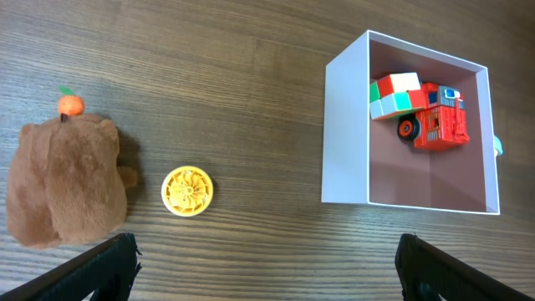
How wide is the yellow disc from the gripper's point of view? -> 5.0 centimeters.
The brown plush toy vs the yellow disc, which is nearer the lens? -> The brown plush toy.
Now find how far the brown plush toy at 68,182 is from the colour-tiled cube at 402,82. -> 36.9 centimeters.
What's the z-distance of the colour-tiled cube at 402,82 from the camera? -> 34.7 centimeters.
